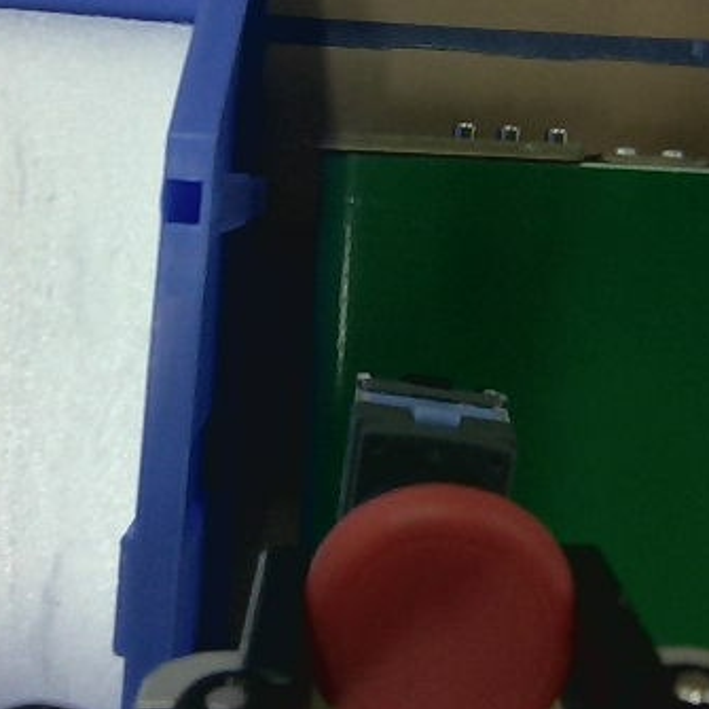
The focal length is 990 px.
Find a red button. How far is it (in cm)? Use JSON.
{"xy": [439, 591], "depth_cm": 14.3}
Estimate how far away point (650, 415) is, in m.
0.33
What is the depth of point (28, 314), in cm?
35.8
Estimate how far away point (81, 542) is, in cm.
36.4
